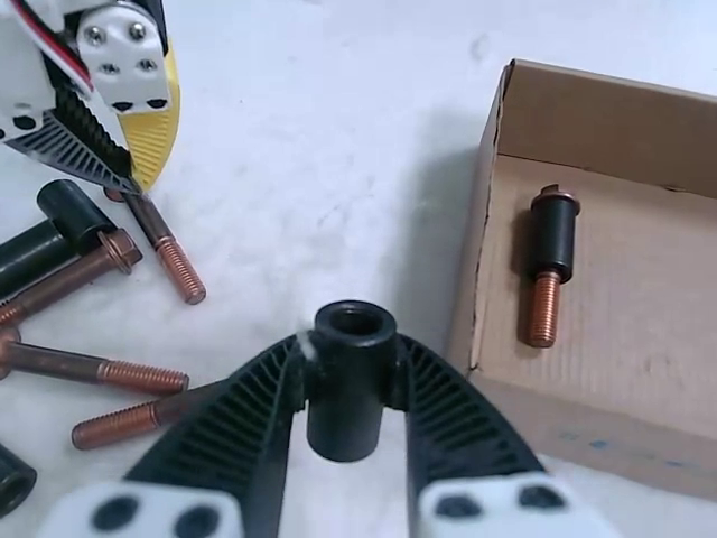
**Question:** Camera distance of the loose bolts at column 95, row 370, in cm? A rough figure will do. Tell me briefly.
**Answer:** Measured from the camera, the loose bolts at column 95, row 370 is 18 cm away.

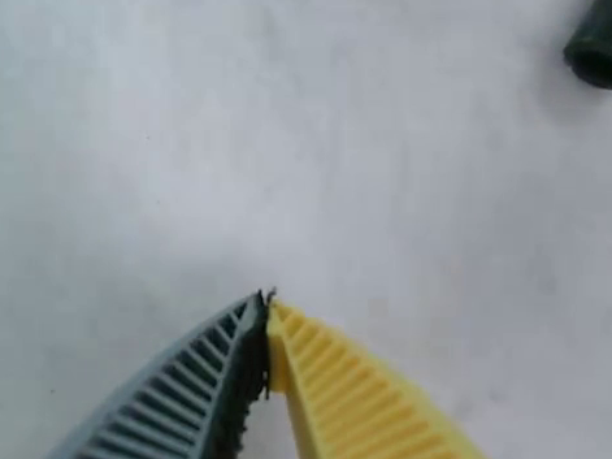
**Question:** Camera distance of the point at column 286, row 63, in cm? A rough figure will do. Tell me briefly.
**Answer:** Measured from the camera, the point at column 286, row 63 is 15 cm away.

